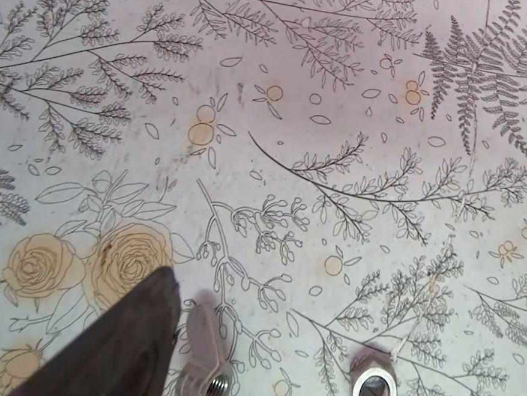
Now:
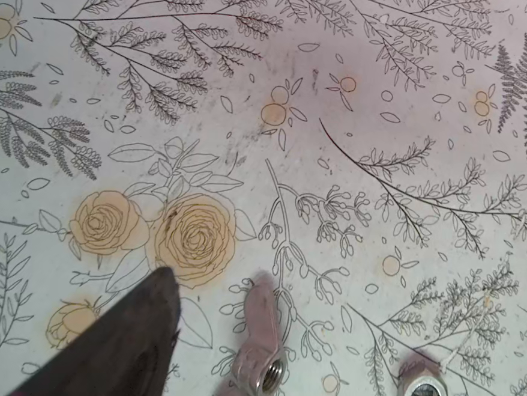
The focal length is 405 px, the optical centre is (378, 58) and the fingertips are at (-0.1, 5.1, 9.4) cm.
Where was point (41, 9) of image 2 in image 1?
out of view
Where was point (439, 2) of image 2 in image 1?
out of view
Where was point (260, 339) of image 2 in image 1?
[202, 357]
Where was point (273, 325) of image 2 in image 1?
[214, 341]
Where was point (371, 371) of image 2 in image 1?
[322, 370]
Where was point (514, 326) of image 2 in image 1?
[462, 306]
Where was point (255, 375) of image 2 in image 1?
[196, 393]
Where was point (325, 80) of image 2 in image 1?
[250, 92]
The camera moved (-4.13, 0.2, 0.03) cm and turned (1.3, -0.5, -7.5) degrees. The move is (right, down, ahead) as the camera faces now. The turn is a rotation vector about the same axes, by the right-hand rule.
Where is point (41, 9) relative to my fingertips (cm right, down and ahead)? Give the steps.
Match in image 1: out of view, so can't triangulate
Depth by eye ≈ 20.7 cm
Right of the camera = (x − centre x) × depth / focal length = (41 − 378) × 20.7 / 405 = -17.2 cm
Down from the camera = (y − centre y) × depth / focal length = (9 − 58) × 20.7 / 405 = -2.5 cm
Offset = (right, down, depth) − fingertips = (-17.2, -2.5, 20.7) − (-0.1, 5.1, 9.4) = (-17.1, -7.6, 11.3) cm
If I closed now, would that point be between the fingertips? no
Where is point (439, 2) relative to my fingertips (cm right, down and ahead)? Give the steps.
Match in image 1: out of view, so can't triangulate
Depth by eye ≈ 24.8 cm
Right of the camera ≈ 3.7 cm
Down from the camera ≈ -3.2 cm
Offset = (right, down, depth) − fingertips = (3.7, -3.2, 24.8) − (-0.1, 5.1, 9.4) = (3.8, -8.3, 15.4) cm
If I closed now, would that point be between the fingertips? no
